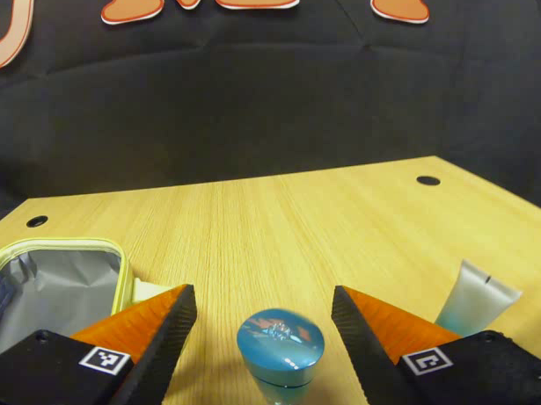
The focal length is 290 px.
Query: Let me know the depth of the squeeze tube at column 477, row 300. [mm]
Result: 137 millimeters
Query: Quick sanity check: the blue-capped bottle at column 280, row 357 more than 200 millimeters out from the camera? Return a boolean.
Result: false
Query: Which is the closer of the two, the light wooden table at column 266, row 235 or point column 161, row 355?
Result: point column 161, row 355
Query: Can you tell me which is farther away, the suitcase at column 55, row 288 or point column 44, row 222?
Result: point column 44, row 222
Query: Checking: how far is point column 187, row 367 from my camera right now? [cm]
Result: 22 centimeters
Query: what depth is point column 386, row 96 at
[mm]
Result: 549 millimeters
